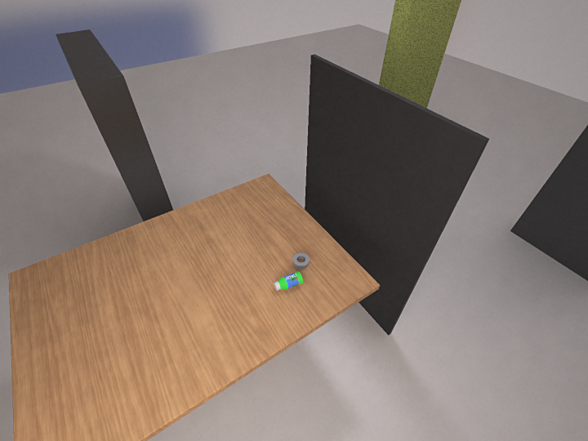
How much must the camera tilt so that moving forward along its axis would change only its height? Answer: about 45 degrees
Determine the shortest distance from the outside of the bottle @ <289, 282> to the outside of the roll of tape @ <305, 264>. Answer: about 1.3 inches
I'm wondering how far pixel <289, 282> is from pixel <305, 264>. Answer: about 4.3 inches
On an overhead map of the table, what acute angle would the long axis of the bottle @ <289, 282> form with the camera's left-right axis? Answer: about 24 degrees
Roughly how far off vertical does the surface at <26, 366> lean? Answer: about 90 degrees
